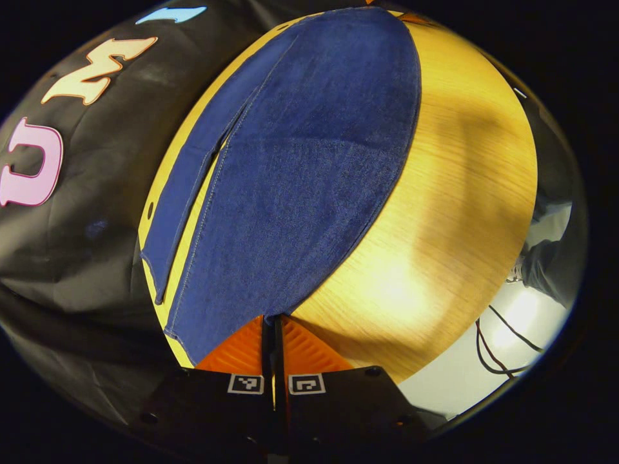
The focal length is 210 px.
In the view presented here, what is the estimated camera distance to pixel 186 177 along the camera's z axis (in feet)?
0.940

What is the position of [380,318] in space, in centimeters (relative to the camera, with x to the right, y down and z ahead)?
(4.1, 5.2, 10.0)

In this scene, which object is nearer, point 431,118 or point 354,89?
point 431,118

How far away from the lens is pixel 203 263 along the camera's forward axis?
0.202 meters

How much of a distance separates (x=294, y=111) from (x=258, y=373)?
222 millimetres

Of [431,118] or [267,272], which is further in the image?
[267,272]

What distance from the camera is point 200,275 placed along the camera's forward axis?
7.99 inches

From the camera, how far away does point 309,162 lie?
5.72 inches

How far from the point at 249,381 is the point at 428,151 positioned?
0.155 m

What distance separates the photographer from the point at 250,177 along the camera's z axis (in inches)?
7.09

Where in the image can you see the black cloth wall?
(78,225)

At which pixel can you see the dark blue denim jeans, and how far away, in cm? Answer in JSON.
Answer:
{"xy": [291, 174], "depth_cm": 15.4}

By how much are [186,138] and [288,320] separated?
0.489 metres

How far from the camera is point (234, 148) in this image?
0.205 metres

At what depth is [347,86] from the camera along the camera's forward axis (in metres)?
0.133

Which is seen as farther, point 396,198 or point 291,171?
point 291,171

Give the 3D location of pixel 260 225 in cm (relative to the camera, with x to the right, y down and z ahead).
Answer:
(-3.9, -0.6, 16.2)

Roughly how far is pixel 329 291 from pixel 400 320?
0.048 m

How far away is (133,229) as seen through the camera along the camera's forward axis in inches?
20.23
